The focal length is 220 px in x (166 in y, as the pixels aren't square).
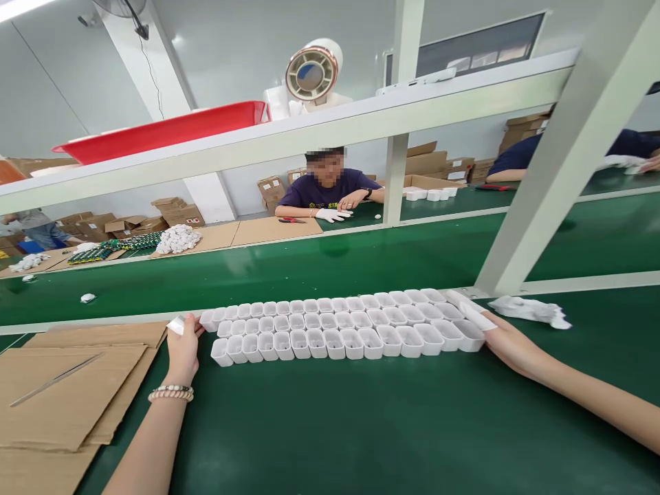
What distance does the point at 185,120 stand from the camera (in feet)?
0.87

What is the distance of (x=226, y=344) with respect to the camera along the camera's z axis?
0.35 m

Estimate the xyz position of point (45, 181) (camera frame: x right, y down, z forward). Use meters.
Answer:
(-0.457, -0.148, 0.235)

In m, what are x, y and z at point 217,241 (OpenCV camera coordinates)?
(-0.500, -0.039, 0.889)

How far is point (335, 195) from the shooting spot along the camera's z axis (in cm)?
125.2

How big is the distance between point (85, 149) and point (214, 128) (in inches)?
7.99

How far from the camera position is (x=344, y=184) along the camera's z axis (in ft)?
4.00

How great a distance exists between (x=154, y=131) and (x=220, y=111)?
10.4cm

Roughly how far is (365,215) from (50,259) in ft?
5.82

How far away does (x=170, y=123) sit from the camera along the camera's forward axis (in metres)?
0.26

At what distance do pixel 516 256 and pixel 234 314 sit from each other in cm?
51.3

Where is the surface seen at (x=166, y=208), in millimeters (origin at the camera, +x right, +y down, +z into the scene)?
(-2700, -886, 3056)

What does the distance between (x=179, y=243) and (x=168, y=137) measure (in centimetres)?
72.0

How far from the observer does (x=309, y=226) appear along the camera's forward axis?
97.9 centimetres

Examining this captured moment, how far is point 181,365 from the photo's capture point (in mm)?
294

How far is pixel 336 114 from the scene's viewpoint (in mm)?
309

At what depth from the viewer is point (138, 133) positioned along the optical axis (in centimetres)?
24.6

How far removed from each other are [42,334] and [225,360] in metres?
0.57
